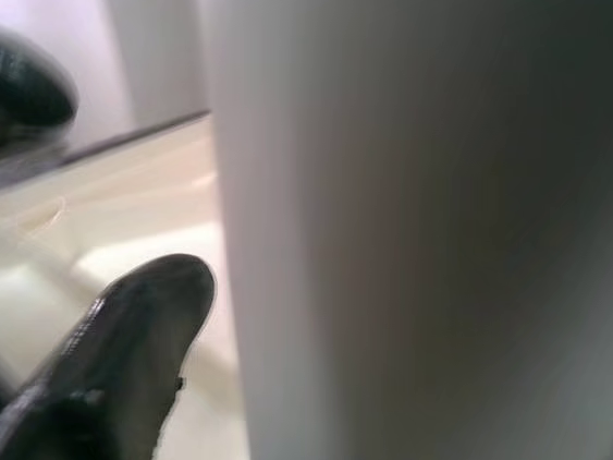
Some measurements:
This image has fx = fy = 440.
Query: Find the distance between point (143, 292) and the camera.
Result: Close to 7 centimeters.
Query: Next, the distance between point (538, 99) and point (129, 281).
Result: 8 centimeters or so.
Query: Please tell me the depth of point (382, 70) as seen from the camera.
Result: I'd estimate 9 centimeters.
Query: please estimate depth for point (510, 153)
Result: That's 8 centimeters.
